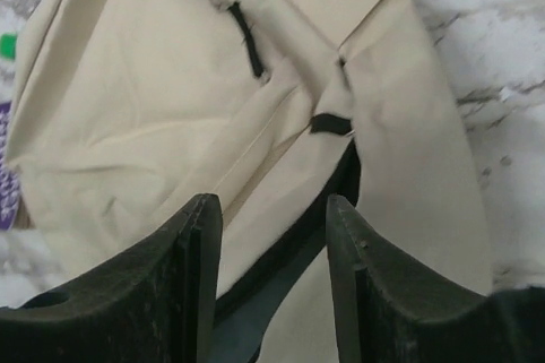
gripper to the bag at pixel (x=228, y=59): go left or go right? Pretty sure it's left.
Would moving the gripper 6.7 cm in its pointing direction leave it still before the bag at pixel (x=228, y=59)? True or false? True
